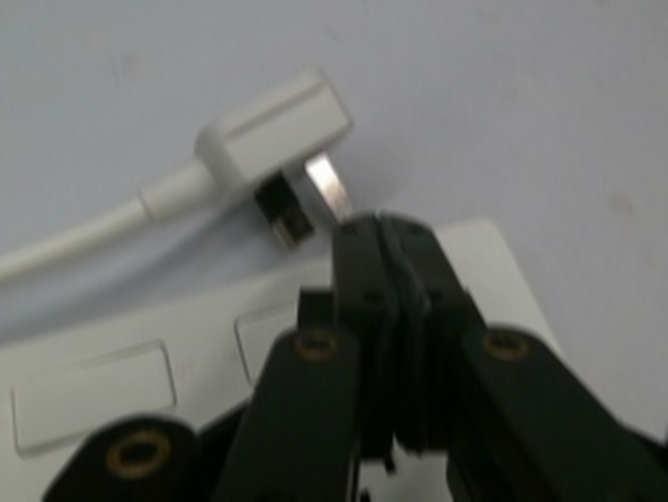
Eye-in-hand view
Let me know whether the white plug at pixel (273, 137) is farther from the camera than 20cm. no
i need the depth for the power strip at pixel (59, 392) 10.4cm
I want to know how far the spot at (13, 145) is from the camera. 15.9cm
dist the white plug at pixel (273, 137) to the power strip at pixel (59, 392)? 6.7cm
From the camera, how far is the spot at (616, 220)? 15.3cm
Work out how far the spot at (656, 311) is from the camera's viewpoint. 14.2cm
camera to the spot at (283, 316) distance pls 11.2cm
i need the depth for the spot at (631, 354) 13.7cm
